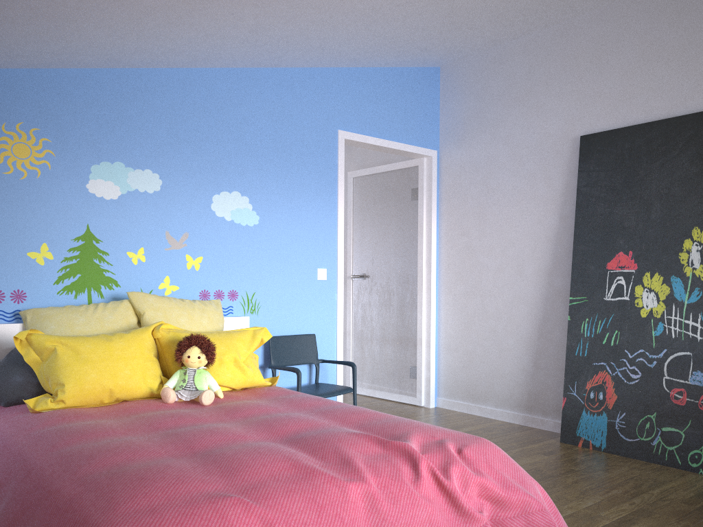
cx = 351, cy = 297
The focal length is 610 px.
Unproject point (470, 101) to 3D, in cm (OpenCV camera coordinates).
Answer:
(94, -154, 479)

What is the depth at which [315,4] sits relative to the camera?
2.89 m

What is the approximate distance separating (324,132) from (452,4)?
1319 mm

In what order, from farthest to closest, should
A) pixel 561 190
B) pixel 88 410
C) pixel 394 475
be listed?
1. pixel 561 190
2. pixel 88 410
3. pixel 394 475

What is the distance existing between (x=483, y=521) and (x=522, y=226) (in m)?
2.88

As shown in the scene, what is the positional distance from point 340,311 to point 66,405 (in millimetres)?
2154

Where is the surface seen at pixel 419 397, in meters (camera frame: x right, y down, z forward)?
(0.57, 0.84, 5.08)

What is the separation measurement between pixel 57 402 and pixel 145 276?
107 centimetres

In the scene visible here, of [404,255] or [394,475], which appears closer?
[394,475]

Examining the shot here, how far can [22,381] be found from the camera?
274 cm

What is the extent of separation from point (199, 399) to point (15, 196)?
1446mm

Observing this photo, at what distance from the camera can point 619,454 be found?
3637 mm

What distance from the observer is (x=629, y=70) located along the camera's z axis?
12.5 feet

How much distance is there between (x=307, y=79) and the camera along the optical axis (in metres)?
4.20

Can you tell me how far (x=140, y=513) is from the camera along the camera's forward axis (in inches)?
59.6

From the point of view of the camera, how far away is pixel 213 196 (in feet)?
12.4

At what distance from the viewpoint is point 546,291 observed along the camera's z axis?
168 inches

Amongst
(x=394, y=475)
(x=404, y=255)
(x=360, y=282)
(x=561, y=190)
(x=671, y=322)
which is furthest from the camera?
(x=360, y=282)

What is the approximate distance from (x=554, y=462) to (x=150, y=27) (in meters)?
3.11

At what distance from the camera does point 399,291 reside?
5.25 metres

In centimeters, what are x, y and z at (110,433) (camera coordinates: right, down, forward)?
(-88, 50, 221)

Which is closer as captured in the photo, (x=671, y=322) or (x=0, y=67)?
(x=0, y=67)
